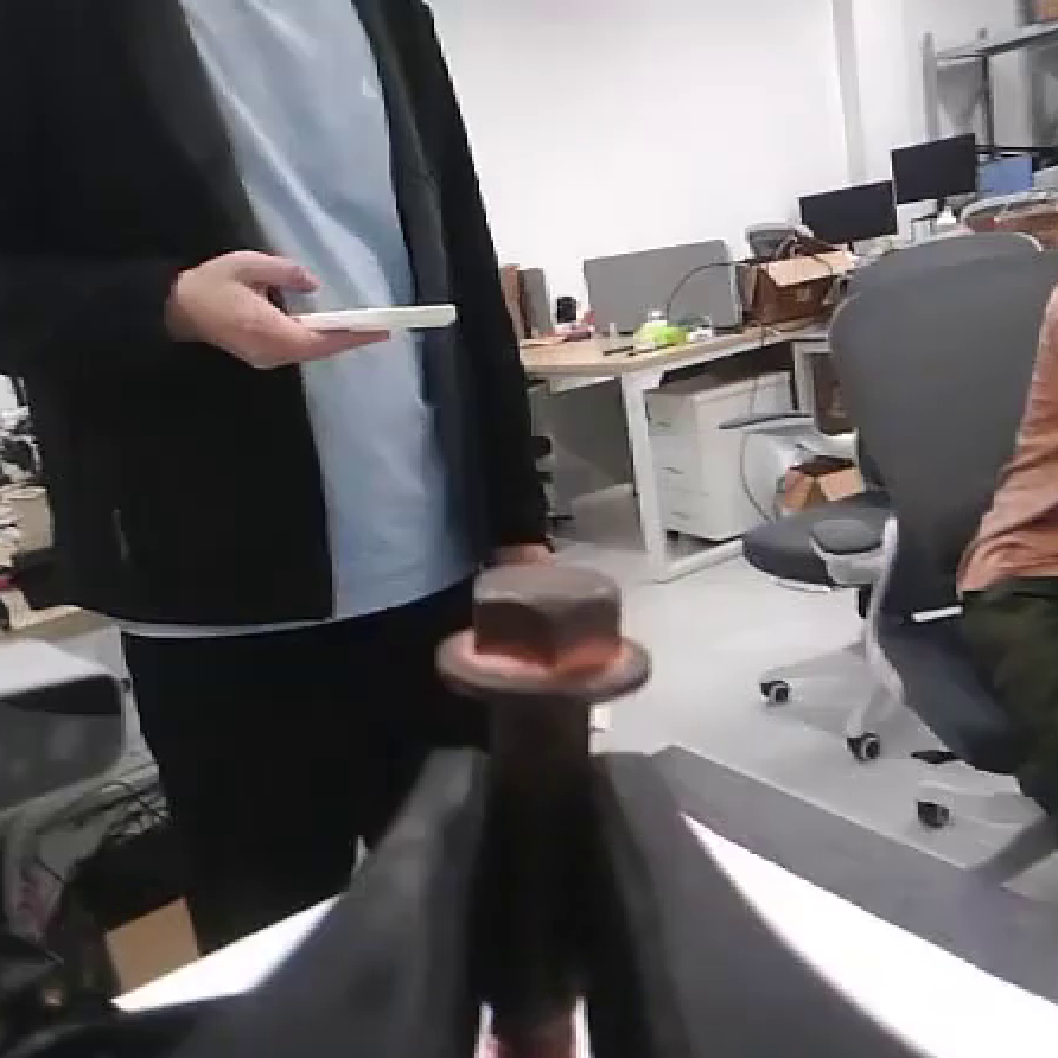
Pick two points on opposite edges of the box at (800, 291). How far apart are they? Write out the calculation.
True size ≈ 18.3 cm
Opposite edges: (795, 257), (804, 316)
Apparent size = sqrt((804 - 795)^2 + (316 - 257)^2) = 60 px
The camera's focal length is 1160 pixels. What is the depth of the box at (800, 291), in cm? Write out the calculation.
Distance from the camera = focal length * true size / apparent size = 1160 * 18.3 / 60 = 353.8 cm
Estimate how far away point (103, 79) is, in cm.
85.9
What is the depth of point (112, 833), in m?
2.12
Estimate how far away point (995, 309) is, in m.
1.83
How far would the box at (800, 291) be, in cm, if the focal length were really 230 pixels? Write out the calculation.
Distance from the camera = focal length * true size / apparent size = 230 * 18.3 / 60 = 70.2 cm
